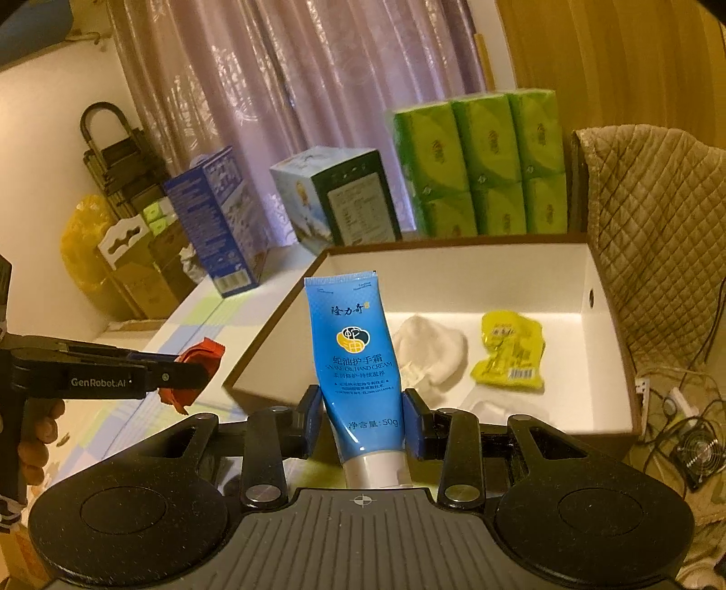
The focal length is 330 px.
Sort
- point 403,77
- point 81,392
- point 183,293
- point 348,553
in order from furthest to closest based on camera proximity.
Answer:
point 183,293, point 403,77, point 81,392, point 348,553

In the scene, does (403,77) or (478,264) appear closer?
(478,264)

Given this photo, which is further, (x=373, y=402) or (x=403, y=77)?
(x=403, y=77)

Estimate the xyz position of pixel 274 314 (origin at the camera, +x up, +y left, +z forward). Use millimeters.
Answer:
(0, 99, 374)

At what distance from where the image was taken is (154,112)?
1483mm

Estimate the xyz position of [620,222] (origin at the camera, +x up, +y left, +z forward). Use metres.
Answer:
(0.163, -0.457, 0.460)

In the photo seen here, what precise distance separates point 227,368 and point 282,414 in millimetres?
459

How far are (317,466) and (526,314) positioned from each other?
12.46 inches

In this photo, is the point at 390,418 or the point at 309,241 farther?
the point at 309,241

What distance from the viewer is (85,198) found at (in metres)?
1.272

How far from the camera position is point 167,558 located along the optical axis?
0.117 ft

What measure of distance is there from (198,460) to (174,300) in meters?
1.416

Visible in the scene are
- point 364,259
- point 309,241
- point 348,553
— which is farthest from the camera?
point 309,241

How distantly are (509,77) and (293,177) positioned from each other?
452 mm

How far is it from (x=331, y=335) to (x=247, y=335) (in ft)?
1.455

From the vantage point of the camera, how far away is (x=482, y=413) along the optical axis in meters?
0.324

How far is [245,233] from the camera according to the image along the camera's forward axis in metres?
0.688

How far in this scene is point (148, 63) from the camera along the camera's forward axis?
1.239m

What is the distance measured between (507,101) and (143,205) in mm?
1975

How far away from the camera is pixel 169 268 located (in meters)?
1.228

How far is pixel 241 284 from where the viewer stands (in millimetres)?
680

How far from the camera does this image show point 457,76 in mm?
1027

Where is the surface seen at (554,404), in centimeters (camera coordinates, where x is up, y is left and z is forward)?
(-9.3, -19.9, 30.3)
